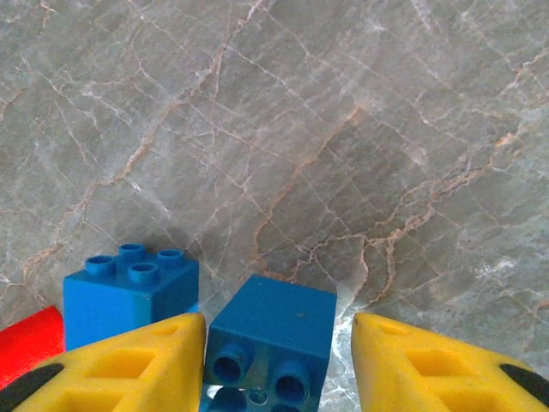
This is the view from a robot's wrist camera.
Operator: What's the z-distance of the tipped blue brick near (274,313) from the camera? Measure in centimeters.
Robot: 9.8
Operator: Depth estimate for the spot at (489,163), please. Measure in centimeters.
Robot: 10.1
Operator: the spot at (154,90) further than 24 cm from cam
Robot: no
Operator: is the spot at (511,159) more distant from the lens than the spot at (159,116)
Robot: no
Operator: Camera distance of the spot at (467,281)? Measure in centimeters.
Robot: 10.7
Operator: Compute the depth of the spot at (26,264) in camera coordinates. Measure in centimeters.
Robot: 14.7
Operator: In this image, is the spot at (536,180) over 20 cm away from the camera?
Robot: no
